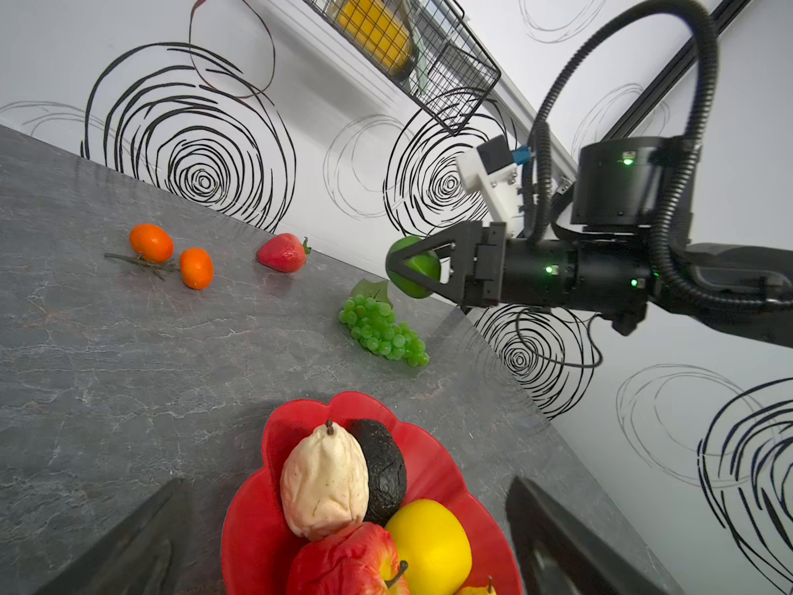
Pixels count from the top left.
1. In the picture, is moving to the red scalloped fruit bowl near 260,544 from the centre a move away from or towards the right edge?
away from
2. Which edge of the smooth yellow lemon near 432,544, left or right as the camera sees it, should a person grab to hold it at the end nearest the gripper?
left
